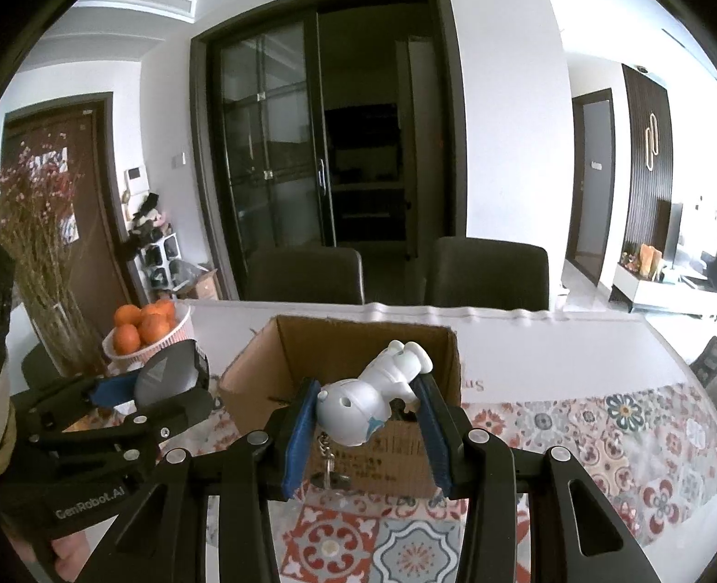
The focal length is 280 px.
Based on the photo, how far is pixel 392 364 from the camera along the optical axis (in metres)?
0.108

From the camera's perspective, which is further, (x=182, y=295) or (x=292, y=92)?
(x=182, y=295)

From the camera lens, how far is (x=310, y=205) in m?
1.578

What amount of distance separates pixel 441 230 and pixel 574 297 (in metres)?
1.600

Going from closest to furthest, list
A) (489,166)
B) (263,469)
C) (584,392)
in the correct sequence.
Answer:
(263,469), (584,392), (489,166)

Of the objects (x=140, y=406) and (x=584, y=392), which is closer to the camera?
(x=140, y=406)

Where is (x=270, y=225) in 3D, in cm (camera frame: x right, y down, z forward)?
(-54.9, -41.5, 169.2)

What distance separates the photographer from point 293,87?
127.4 centimetres

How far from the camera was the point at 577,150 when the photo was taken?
2361 mm

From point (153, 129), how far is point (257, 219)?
1.133 m

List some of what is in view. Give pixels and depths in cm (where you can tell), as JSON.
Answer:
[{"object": "box", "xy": [255, 385], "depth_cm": 31.5}, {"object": "white figurine keychain", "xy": [371, 398], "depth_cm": 10.0}, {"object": "patterned tablecloth", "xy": [638, 435]}]

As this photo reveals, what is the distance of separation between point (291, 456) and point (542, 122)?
1.589 metres

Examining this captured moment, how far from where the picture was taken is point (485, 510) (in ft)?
0.141

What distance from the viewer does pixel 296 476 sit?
0.216 ft

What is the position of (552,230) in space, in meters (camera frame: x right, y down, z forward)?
(1.028, -0.342, 1.235)

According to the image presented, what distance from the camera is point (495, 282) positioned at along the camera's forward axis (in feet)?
2.483

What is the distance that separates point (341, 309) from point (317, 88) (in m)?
1.296

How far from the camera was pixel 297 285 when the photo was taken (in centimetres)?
77.1
